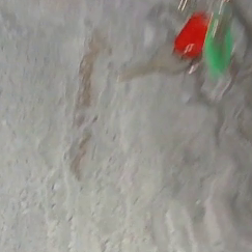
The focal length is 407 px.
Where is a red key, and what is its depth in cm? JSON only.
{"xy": [191, 35], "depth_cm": 29.4}
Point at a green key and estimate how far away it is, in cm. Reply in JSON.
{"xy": [219, 44], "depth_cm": 29.7}
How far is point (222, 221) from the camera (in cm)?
23.6
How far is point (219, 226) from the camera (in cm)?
23.5
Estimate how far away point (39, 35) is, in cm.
30.1
